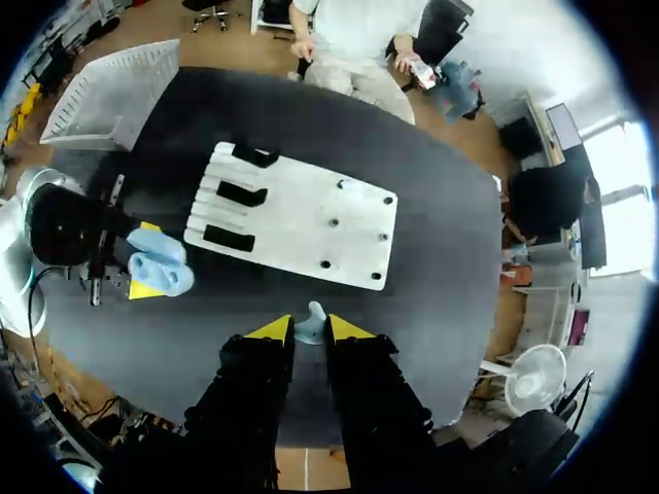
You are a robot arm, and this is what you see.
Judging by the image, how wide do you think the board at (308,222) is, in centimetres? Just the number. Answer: 15.9
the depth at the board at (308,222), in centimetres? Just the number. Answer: 30.3
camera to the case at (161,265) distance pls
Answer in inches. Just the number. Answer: 4.9
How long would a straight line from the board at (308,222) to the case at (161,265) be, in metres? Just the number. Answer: 0.208
